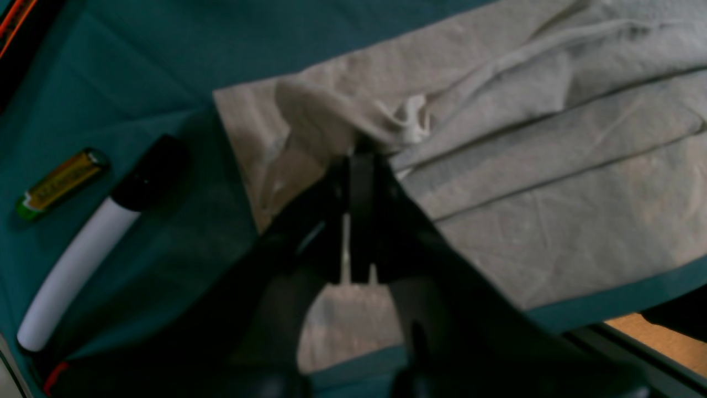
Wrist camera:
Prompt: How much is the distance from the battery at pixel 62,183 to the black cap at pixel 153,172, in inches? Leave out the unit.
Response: 1.7

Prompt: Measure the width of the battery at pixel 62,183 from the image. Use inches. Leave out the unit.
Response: 0.5

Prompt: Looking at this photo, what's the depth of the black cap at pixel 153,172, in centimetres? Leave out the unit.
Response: 15.2

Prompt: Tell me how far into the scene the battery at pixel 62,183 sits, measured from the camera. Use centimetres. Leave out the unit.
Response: 14.6

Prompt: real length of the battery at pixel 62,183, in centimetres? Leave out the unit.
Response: 5.1

